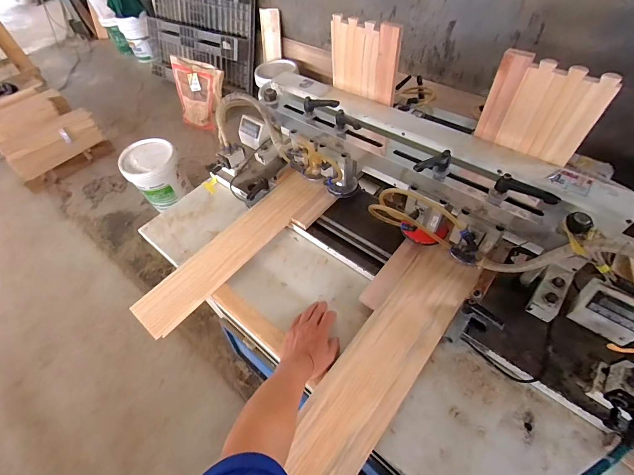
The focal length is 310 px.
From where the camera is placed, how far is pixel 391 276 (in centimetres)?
64.6

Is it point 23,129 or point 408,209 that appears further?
point 23,129

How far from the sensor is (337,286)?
0.686m

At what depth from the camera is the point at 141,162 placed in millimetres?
1698

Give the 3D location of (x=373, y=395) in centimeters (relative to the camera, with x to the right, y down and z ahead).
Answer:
(9.3, 26.0, 51.9)

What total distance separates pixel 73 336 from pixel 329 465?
156.6 cm

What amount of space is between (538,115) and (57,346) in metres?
1.983

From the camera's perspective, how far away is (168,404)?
1.326m

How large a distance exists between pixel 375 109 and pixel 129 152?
1.539 metres

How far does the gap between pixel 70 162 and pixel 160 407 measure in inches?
67.83

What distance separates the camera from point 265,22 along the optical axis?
2.204 meters

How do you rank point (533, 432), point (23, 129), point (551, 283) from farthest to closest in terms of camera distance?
point (23, 129) → point (551, 283) → point (533, 432)

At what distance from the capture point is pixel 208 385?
136.3 centimetres

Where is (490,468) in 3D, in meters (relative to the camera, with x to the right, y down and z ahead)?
(0.268, 0.357, 0.489)

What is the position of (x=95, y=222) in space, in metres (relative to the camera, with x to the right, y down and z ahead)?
(-1.355, -0.089, 1.927)

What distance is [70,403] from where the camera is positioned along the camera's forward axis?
4.297ft

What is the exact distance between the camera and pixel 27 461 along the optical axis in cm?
121.0

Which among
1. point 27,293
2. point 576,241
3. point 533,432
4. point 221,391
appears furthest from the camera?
point 27,293

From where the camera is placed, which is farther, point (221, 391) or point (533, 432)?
point (221, 391)

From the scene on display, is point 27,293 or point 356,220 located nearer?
point 356,220

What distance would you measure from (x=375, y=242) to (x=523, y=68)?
425 mm

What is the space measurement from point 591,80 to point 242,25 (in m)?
2.359

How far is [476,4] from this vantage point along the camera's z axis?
1452 mm
